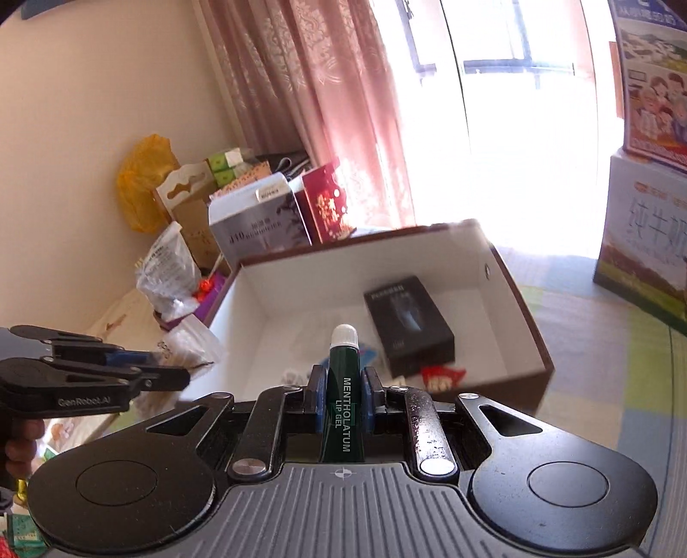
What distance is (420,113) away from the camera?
1318mm

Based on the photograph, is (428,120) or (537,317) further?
(428,120)

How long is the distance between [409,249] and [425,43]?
1313 mm

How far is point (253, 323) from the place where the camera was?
46.7 cm

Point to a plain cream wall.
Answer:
(86, 107)

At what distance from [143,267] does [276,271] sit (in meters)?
0.877

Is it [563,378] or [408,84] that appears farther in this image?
[408,84]

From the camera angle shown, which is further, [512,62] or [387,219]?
[387,219]

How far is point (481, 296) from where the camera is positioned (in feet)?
1.397

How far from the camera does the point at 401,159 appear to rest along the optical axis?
136.7 cm

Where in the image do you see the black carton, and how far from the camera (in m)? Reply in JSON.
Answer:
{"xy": [408, 326], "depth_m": 0.366}

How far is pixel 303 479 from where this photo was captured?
0.054m

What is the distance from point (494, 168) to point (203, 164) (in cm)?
143.5

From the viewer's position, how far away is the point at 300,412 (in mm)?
90

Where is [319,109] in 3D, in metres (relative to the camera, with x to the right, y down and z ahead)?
(-0.117, -0.911, 1.370)

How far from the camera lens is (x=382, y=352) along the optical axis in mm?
374

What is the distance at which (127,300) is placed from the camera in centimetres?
140.4

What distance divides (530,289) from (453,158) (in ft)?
4.039

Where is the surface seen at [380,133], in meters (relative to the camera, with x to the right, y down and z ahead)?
(0.167, -0.741, 1.317)
